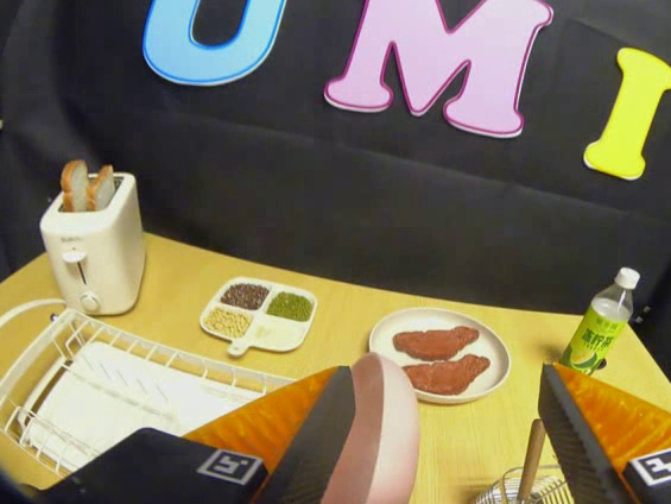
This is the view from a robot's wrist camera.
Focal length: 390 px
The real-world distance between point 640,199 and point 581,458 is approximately 78.1 cm.
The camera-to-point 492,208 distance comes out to 63.6 cm.
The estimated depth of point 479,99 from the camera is 55.0 cm.
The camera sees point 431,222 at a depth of 65.8 cm.
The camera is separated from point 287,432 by 10.5 cm.
